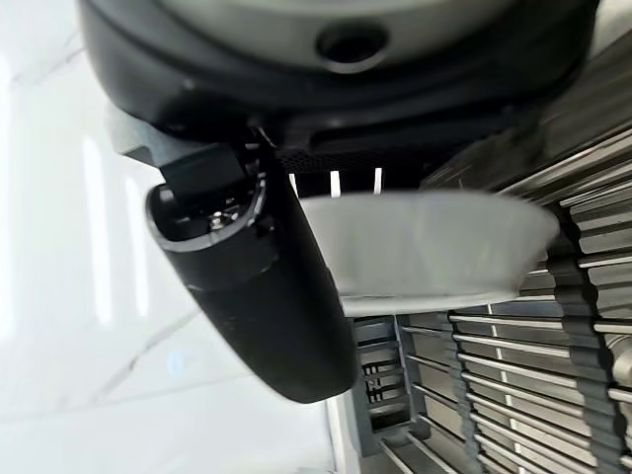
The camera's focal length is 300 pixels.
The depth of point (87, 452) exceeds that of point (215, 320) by 35 cm.
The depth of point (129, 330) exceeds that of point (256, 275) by 40 cm.
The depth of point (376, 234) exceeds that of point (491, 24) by 8 cm.
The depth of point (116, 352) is 45 cm.
